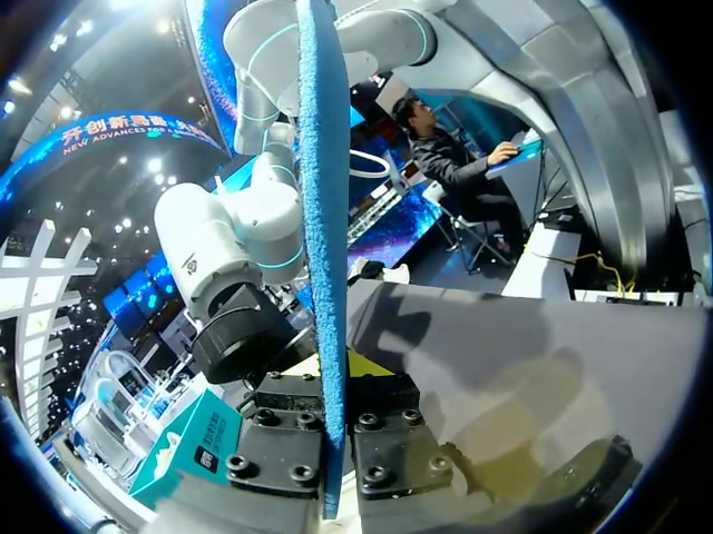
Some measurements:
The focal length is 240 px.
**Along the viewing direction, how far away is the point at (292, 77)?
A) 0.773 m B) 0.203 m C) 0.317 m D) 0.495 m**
B) 0.203 m

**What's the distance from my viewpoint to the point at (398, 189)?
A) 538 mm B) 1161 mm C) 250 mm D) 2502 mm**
D) 2502 mm

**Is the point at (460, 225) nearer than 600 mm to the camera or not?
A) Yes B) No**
B) No

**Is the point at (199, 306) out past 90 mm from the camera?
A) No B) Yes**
B) Yes

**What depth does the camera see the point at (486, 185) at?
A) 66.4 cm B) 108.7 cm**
B) 108.7 cm

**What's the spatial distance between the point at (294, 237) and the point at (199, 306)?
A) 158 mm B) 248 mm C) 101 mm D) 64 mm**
A) 158 mm

